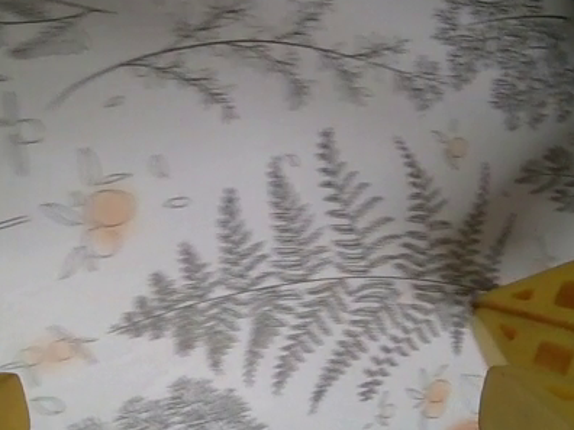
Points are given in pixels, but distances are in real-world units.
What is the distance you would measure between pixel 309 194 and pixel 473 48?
8.0 centimetres

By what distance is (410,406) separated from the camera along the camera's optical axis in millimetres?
232

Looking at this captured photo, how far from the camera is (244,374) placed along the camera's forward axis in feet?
0.626

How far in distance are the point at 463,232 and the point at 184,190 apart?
0.371 feet

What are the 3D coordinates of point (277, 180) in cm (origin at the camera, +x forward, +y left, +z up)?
(17.8, 0.3, 1.1)

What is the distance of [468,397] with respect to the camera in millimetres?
247

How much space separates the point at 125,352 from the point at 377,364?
9.7cm

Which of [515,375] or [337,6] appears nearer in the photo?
[515,375]

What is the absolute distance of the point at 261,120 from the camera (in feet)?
0.559

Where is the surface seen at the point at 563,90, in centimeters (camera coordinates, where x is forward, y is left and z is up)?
(22.8, -10.8, 4.9)

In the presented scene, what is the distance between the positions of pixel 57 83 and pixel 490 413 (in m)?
0.123

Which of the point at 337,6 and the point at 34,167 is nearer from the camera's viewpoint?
the point at 34,167

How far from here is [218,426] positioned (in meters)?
0.191

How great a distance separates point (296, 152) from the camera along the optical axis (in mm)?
179

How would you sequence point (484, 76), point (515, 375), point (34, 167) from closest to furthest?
1. point (515, 375)
2. point (34, 167)
3. point (484, 76)

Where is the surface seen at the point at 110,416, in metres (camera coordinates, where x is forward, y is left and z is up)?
(0.172, 0.054, -0.062)

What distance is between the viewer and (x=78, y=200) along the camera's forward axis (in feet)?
0.495

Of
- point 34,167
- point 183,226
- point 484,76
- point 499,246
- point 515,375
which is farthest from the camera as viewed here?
point 499,246

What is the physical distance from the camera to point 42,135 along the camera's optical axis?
14.2 cm

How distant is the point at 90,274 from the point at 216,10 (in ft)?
0.272

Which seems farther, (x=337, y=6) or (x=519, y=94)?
(x=519, y=94)

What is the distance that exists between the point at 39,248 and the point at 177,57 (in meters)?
0.065

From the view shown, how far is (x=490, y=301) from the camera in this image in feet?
0.620
